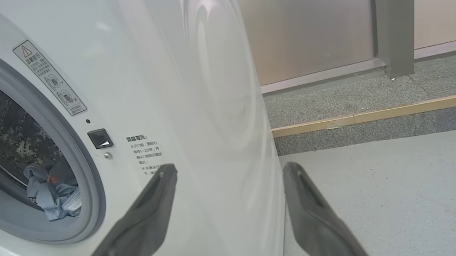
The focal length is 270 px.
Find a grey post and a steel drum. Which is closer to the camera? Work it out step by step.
Grey post: pixel (392, 2), depth ≈ 91.3 cm
Steel drum: pixel (3, 128), depth ≈ 48.1 cm
Depths: 48.1 < 91.3
Answer: steel drum
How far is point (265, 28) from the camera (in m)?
1.116
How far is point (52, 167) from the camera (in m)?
0.510
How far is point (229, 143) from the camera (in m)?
0.393
